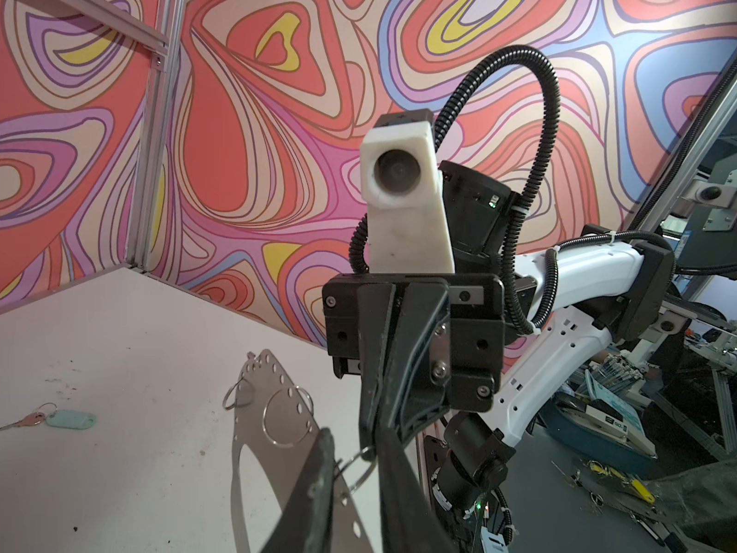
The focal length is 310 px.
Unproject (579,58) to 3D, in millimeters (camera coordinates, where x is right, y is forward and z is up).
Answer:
(386, 577, 375)

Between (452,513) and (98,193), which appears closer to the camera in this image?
(452,513)

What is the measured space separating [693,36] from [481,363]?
777 millimetres

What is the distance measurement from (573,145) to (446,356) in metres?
0.649

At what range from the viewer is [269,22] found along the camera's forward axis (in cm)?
59.2

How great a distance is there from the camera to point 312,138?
2.120 ft

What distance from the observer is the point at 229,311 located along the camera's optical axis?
0.692 metres

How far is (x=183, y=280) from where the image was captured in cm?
77.2

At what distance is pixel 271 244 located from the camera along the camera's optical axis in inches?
28.47

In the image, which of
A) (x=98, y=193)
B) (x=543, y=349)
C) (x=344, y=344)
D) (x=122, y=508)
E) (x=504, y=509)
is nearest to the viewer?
(x=344, y=344)

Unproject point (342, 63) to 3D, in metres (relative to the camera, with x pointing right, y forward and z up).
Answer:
(-0.052, 0.602, 0.392)

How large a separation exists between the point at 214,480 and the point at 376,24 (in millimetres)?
743

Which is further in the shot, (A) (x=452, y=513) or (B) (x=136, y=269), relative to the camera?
(B) (x=136, y=269)

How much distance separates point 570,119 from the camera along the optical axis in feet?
1.997

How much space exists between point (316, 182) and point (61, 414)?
53.8 centimetres

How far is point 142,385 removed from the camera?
455 mm

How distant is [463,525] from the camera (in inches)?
17.99

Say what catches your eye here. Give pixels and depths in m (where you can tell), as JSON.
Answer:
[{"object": "keyring", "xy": [264, 426]}, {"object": "loose key", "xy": [19, 424], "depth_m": 0.349}]
